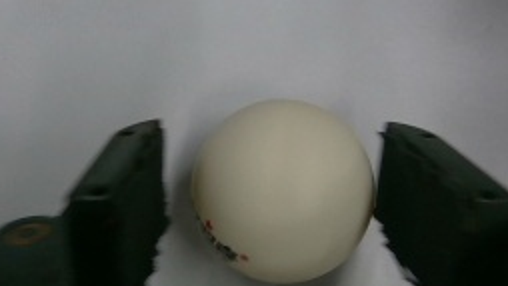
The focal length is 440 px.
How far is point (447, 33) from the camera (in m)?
0.127
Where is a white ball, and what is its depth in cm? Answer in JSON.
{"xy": [283, 173], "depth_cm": 8.0}
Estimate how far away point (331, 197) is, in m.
0.081
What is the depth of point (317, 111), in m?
0.081
